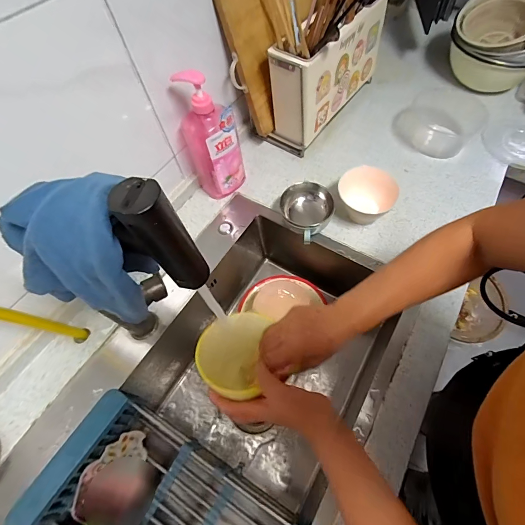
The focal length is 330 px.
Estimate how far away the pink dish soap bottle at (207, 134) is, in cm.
64.2
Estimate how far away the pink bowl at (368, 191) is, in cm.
68.9
